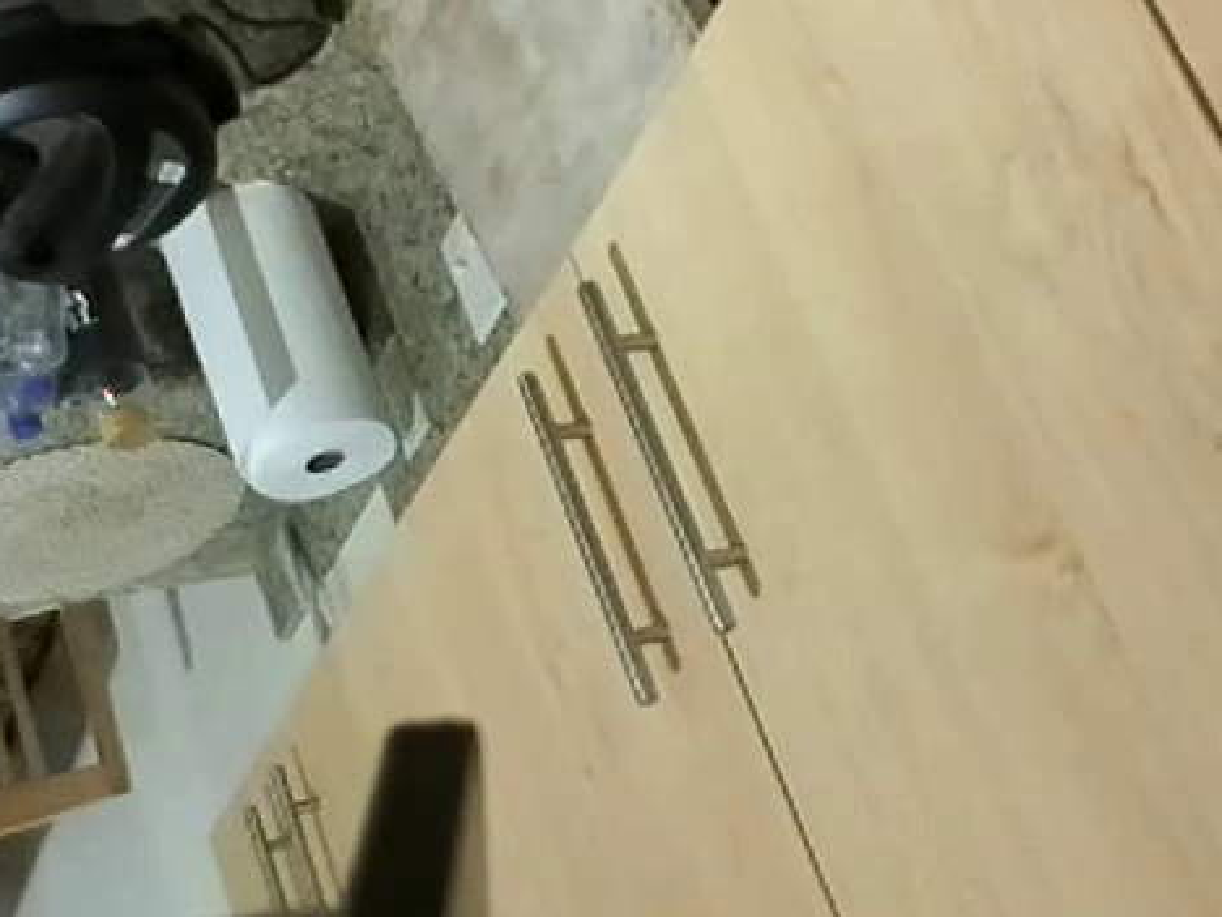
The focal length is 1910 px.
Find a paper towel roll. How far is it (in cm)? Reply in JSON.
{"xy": [267, 314], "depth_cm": 177.8}
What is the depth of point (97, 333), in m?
1.78
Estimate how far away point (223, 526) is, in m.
2.26
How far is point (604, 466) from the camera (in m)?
0.99
